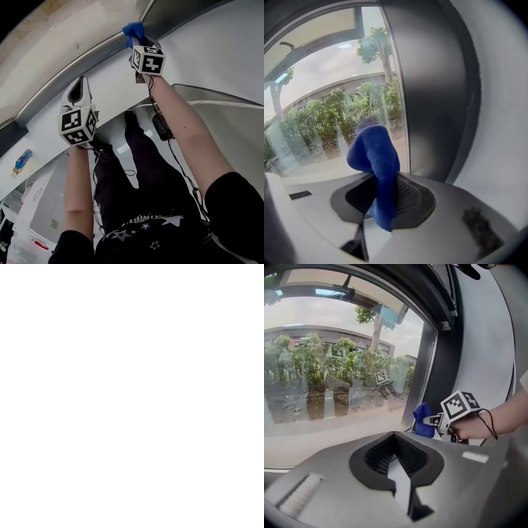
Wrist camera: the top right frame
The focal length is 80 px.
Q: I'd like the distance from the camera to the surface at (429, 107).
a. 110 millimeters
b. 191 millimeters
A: a
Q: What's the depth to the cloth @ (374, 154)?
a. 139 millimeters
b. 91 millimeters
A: b
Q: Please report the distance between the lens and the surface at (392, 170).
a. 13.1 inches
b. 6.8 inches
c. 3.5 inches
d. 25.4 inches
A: c
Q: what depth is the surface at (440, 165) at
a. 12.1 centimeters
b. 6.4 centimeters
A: a
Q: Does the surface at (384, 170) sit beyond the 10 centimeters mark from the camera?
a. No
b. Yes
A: a
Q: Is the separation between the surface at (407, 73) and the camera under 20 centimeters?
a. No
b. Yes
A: b
